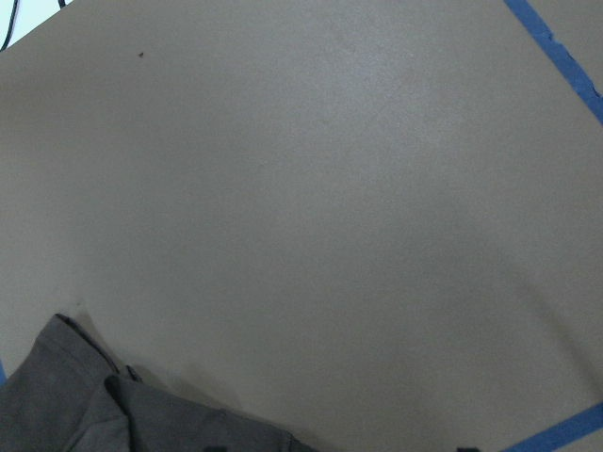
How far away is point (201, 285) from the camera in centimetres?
26.8

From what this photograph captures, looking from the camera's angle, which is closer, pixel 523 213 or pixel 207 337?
pixel 523 213

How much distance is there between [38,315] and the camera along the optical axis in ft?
0.960

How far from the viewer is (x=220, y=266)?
0.267 meters

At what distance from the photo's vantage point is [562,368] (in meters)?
0.214

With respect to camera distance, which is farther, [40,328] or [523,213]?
[40,328]

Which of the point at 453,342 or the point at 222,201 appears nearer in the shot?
the point at 453,342

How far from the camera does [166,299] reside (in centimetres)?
27.2

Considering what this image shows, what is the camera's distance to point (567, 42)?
0.241 metres

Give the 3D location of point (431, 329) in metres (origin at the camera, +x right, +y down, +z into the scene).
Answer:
(0.068, 0.056, 0.232)

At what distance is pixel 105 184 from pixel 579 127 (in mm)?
292

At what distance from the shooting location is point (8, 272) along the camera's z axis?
1.000 feet

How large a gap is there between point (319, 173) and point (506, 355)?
141mm

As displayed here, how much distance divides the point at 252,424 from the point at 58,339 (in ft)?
0.458

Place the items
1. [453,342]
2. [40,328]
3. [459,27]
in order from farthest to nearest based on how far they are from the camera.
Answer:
[40,328] → [459,27] → [453,342]

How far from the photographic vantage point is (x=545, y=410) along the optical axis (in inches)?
8.39

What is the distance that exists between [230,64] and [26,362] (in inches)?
9.41

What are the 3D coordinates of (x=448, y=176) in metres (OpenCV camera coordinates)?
(0.081, -0.027, 0.244)

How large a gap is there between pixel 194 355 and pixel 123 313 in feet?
0.185

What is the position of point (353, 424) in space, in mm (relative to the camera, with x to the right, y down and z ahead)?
(27, 107, 233)

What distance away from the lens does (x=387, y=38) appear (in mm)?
267

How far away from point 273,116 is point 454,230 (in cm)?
13.0

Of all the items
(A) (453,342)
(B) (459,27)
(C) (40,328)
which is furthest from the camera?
(C) (40,328)
